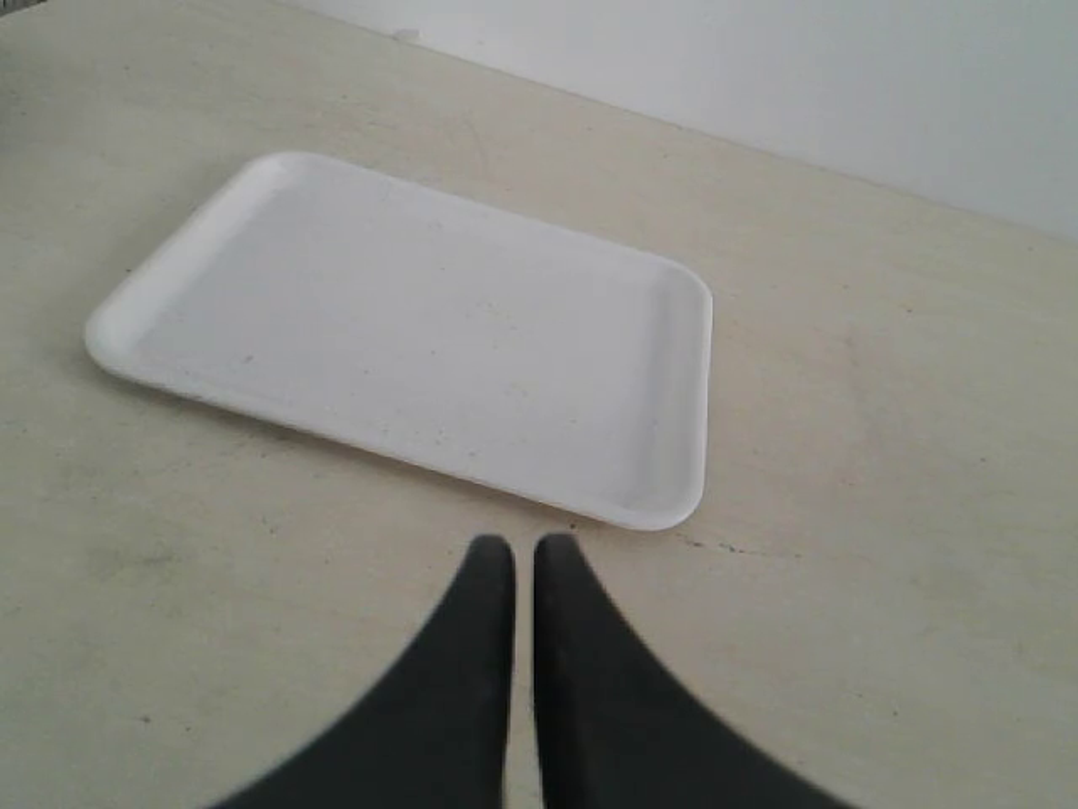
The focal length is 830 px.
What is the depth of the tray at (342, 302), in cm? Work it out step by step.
Real span ~ 26.6 cm
Opposite edges: (160, 248), (705, 410)
Span in the image = sqrt((705 - 160)**2 + (410 - 248)**2) = 569 px
Depth = focal length * real span / span in the image = 830 * 26.6 / 569 = 38.8 cm
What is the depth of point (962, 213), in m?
0.62
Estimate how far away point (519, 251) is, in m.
0.46
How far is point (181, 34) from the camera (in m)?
0.58
